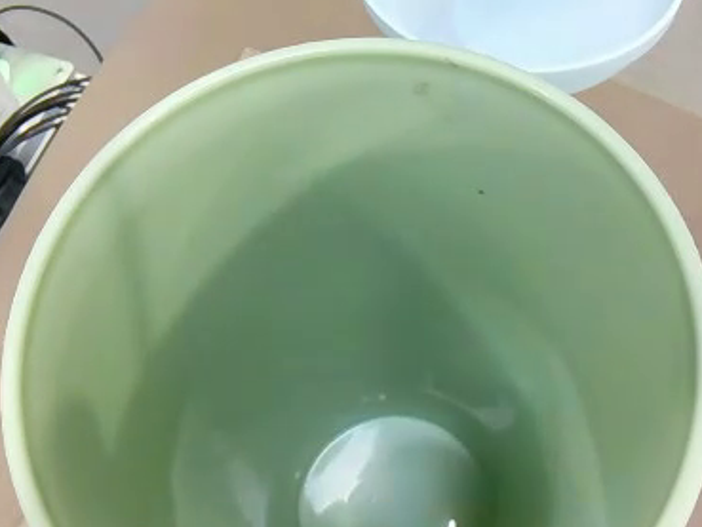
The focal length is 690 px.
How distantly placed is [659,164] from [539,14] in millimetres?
353

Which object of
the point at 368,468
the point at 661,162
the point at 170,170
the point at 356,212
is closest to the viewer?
the point at 170,170

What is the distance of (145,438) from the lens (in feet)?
0.368

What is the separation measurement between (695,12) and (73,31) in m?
1.787

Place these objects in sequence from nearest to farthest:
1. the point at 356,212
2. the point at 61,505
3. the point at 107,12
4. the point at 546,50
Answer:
the point at 61,505
the point at 356,212
the point at 546,50
the point at 107,12

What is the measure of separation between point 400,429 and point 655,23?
14.7cm

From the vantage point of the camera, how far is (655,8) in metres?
0.201

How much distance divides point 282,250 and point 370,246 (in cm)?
1.7

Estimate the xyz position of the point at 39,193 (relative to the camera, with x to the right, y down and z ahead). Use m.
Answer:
(-0.230, -0.053, 0.473)

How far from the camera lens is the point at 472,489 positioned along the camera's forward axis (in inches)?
6.80

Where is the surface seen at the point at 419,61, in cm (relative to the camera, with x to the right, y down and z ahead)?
(1.0, -2.9, 9.7)

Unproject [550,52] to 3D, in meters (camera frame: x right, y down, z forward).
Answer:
(0.071, -0.075, 0.231)

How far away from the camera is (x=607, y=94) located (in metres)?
0.560

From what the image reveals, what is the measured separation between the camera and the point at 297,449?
0.168 meters

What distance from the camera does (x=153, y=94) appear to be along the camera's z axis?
20.26 inches

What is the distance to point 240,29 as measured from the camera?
0.548 metres

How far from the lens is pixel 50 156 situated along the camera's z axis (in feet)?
1.594

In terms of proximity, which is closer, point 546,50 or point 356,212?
point 356,212

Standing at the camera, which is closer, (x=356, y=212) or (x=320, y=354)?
(x=356, y=212)

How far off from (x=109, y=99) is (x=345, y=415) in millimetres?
420

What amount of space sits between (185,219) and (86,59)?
1655 mm

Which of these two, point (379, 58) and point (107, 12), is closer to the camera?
point (379, 58)

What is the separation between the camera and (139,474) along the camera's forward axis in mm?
107
